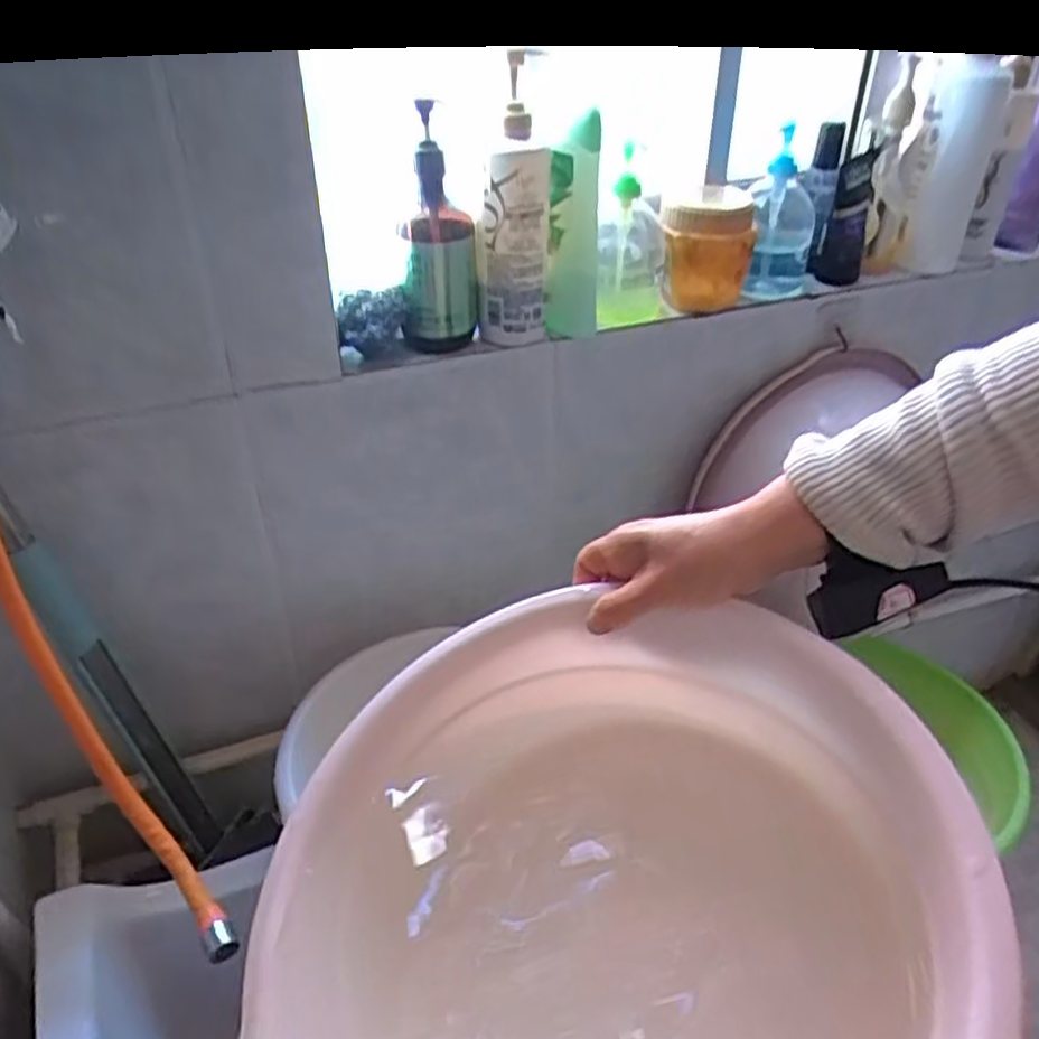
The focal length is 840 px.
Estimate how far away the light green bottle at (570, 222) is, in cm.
78.1
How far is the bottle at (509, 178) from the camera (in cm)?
74.3
